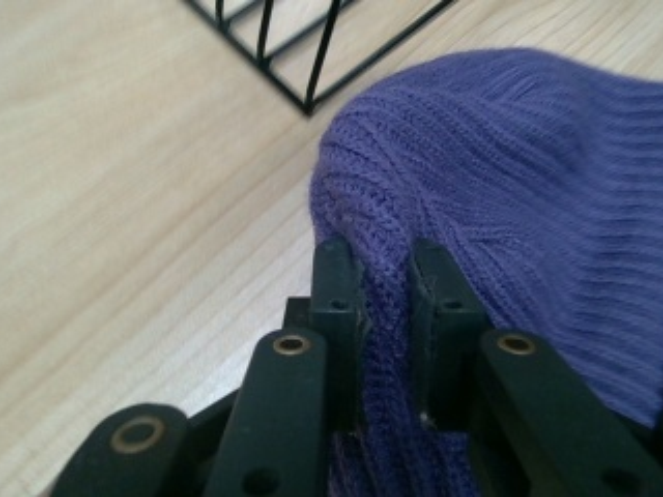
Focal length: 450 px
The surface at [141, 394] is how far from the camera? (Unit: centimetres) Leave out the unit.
16

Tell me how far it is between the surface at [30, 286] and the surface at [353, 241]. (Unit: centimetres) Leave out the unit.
14

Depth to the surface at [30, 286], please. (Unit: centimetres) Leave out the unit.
17

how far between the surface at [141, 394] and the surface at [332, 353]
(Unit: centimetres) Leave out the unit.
11

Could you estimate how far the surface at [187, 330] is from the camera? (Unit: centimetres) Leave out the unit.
17

